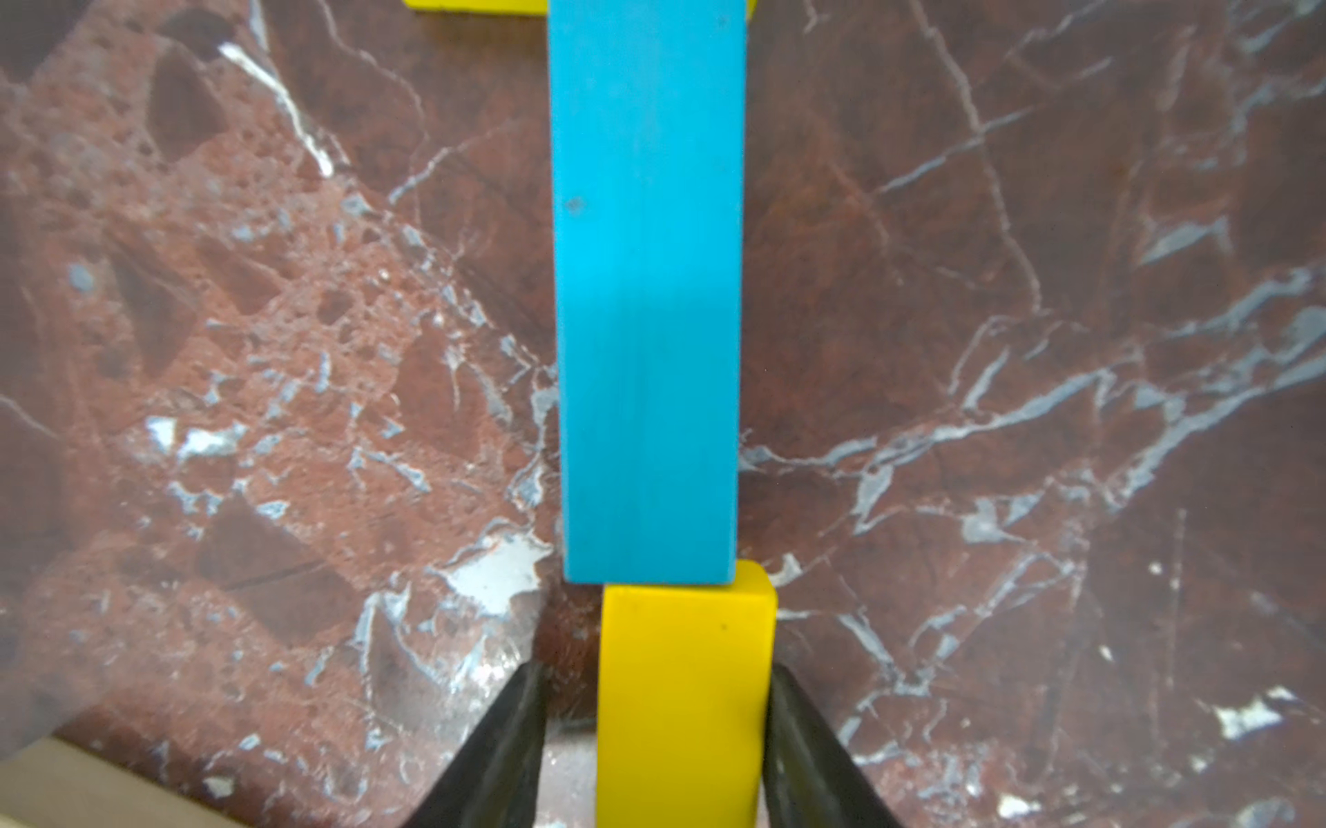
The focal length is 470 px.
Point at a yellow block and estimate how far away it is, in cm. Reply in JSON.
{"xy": [688, 639], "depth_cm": 8.0}
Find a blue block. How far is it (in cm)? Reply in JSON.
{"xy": [646, 61], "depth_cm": 6.9}
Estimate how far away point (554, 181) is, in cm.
7.2
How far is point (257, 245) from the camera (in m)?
0.088
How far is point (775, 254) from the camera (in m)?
0.087
